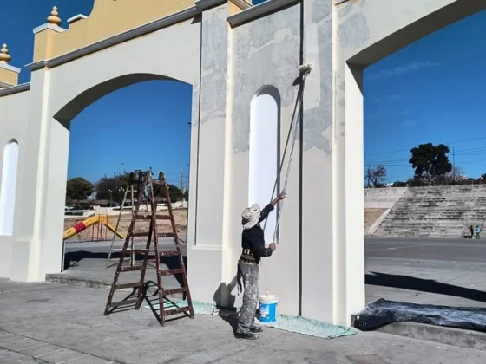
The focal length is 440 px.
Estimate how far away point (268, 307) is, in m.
6.27
